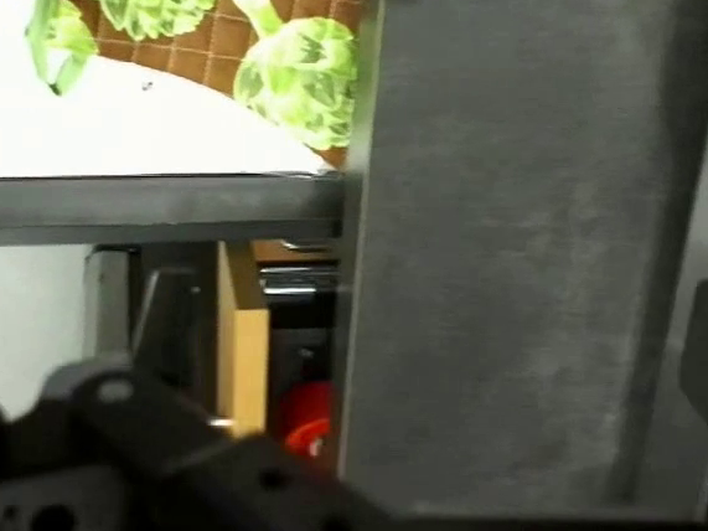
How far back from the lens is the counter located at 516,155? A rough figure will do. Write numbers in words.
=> Forty-five centimetres
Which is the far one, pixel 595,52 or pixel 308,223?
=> Pixel 308,223
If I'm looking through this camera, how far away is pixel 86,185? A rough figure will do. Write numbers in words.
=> Fifty-one centimetres
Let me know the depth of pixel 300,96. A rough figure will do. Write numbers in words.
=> Fifty centimetres
